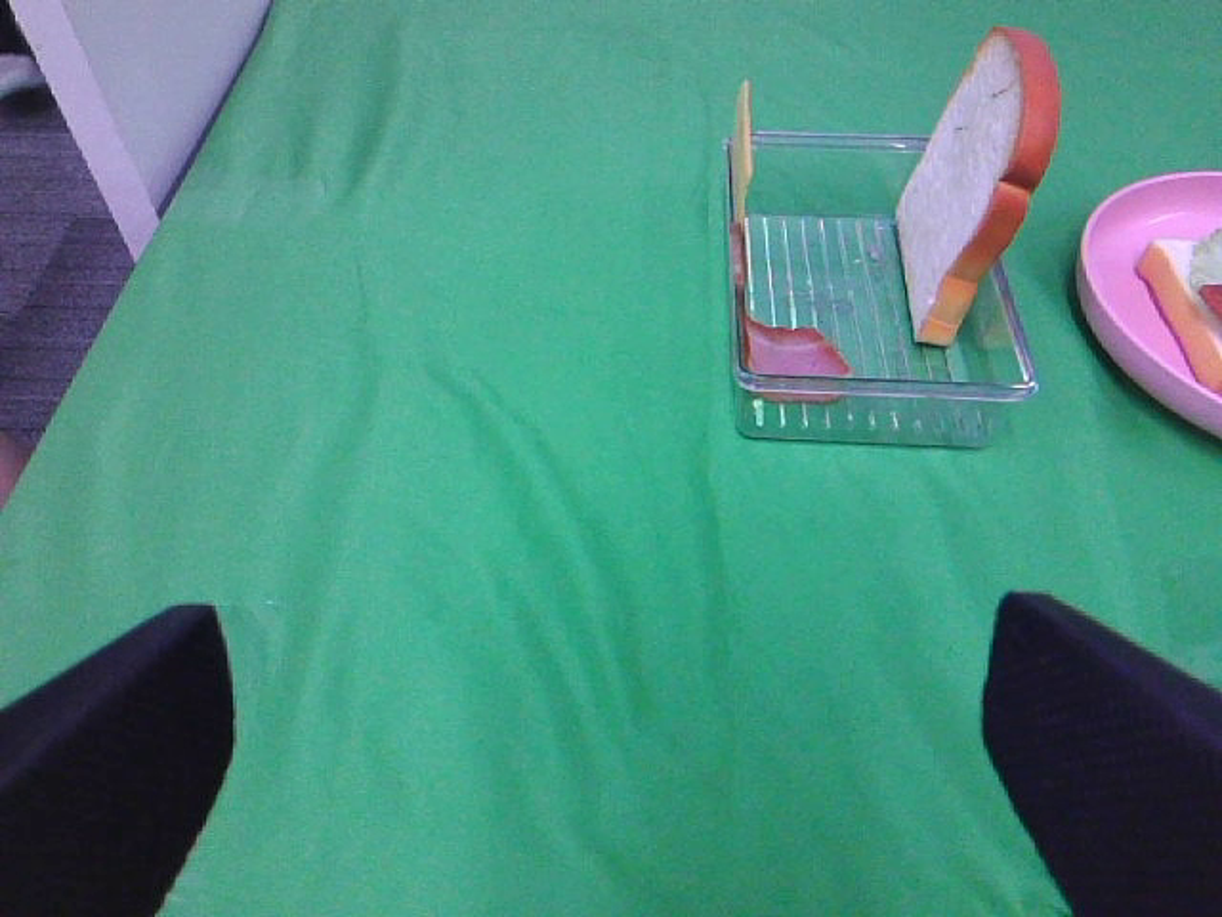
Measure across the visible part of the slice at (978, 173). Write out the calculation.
Actual size ≈ 13.8 cm
Opposite edges: (911, 309), (1043, 44)
Size in pixels = √((1043 − 911)² + (309 − 44)²) = 296 px
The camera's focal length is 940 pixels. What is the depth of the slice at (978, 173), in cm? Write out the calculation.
Distance = focal length × actual size / size in pixels = 940 × 13.8 / 296 = 43.8 cm
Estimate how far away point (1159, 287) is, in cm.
51.2
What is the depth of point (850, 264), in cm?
54.1
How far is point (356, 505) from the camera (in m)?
0.431
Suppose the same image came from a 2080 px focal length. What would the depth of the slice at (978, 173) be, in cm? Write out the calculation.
Distance = focal length × actual size / size in pixels = 2080 × 13.8 / 296 = 97.0 cm
